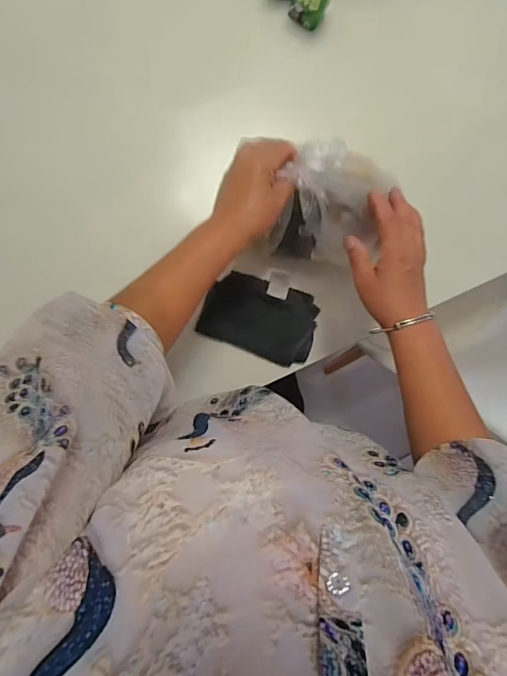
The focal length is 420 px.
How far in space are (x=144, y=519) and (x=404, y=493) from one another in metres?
0.201

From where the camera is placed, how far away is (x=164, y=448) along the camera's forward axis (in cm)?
29.1

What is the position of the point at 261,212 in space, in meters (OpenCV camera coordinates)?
(0.008, -0.126, 0.412)

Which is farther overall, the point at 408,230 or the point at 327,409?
the point at 327,409

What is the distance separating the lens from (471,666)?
0.678 ft

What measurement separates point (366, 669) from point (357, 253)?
356mm

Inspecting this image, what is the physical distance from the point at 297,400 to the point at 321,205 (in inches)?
28.84

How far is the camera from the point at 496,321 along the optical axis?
3.263ft

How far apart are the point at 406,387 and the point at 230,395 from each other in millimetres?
179

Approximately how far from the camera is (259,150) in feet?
1.340

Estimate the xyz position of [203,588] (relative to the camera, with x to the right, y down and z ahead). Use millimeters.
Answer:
(-23, 115, 200)

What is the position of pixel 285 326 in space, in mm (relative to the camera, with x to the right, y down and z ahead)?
(45, -17, 598)

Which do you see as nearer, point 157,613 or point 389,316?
point 157,613

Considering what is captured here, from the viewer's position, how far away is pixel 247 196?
1.346 feet

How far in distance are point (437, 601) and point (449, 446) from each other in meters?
0.177

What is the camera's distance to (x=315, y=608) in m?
0.220

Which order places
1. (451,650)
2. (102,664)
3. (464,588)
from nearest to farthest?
1. (102,664)
2. (451,650)
3. (464,588)

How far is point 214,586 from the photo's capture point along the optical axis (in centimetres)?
20.6

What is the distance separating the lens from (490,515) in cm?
34.7

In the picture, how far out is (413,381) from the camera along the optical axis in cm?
42.3

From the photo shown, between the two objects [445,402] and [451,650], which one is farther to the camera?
[445,402]

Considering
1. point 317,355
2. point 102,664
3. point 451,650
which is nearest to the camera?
point 102,664

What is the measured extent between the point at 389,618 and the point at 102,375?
0.785 ft
